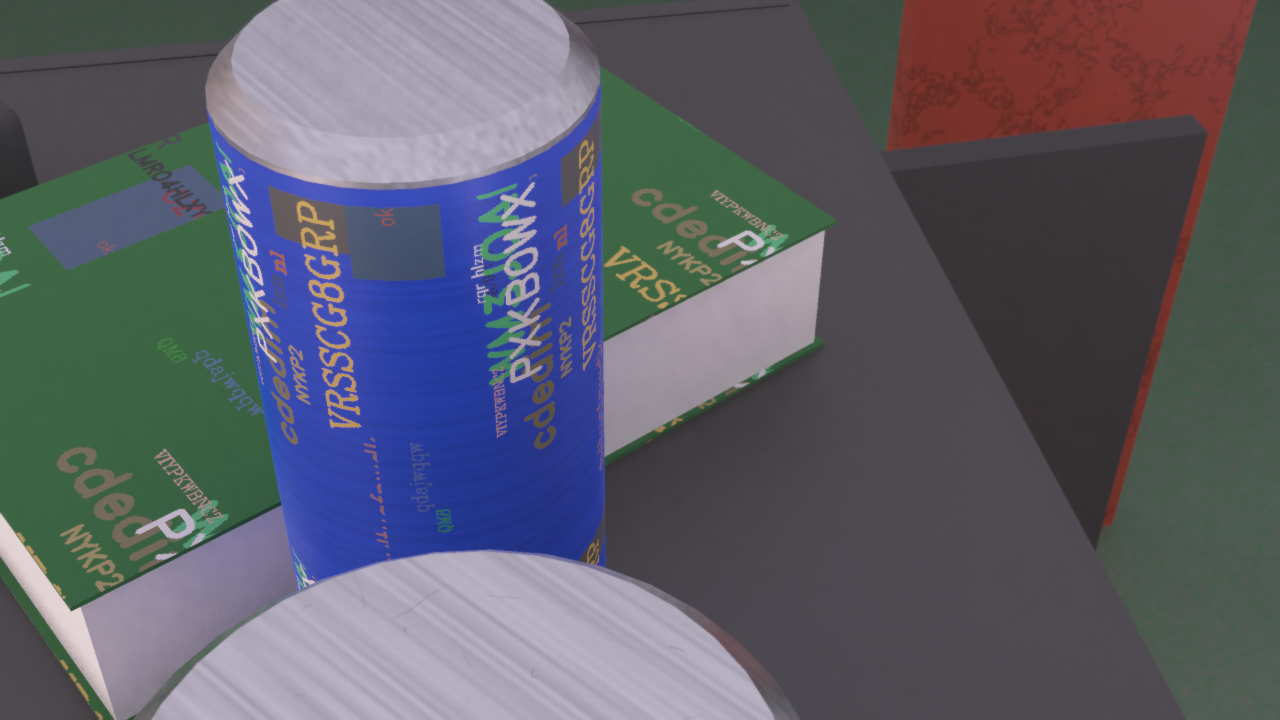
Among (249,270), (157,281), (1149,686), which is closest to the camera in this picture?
(249,270)

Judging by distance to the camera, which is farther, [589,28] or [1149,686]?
[589,28]

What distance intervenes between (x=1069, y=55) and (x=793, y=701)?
1.54 m

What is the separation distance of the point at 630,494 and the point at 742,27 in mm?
201

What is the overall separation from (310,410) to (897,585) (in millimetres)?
140

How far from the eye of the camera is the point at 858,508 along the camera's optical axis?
344mm

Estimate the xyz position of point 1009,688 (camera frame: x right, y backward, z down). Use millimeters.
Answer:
(69, -308, 61)

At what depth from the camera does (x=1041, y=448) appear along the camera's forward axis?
1085 millimetres

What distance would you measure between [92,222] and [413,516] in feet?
0.51

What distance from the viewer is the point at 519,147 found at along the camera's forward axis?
0.21m

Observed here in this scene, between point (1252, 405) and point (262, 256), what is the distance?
2432mm

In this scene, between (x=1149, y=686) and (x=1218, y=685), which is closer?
(x=1149, y=686)

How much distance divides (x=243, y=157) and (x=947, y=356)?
0.21 meters

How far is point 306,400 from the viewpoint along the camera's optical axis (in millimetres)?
233

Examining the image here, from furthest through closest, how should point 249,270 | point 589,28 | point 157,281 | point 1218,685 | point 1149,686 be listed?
point 1218,685, point 589,28, point 157,281, point 1149,686, point 249,270

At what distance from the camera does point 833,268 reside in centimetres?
40.7

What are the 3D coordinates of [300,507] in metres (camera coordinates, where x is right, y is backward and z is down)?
(-0.052, -0.253, 0.023)

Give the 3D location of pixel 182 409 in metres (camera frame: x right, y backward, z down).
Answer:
(-0.086, -0.313, 0.009)

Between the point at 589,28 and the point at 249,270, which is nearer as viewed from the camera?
the point at 249,270

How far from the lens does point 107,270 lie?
13.61 inches

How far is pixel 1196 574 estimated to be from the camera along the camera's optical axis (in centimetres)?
219.6

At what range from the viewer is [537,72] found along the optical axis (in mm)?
217

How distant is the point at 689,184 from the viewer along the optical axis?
37.1 cm
